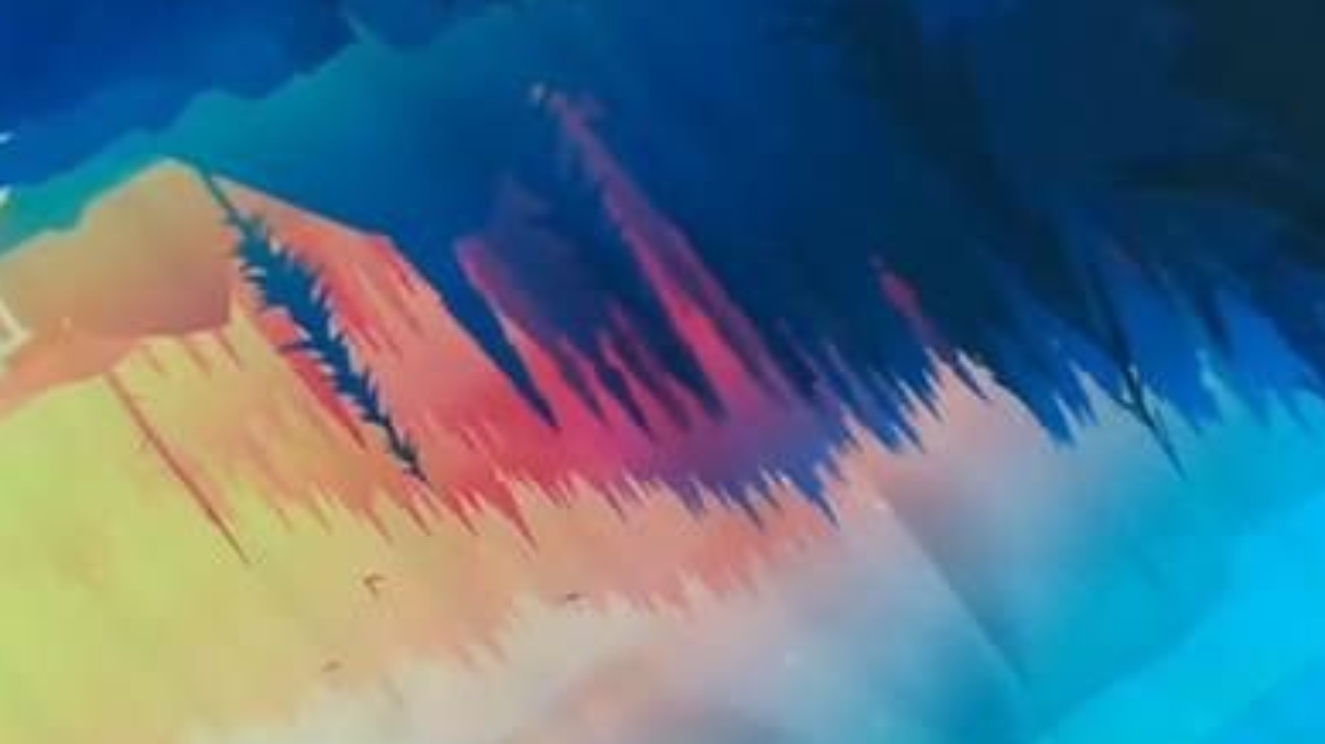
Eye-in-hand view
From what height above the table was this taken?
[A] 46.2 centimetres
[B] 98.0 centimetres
[A]
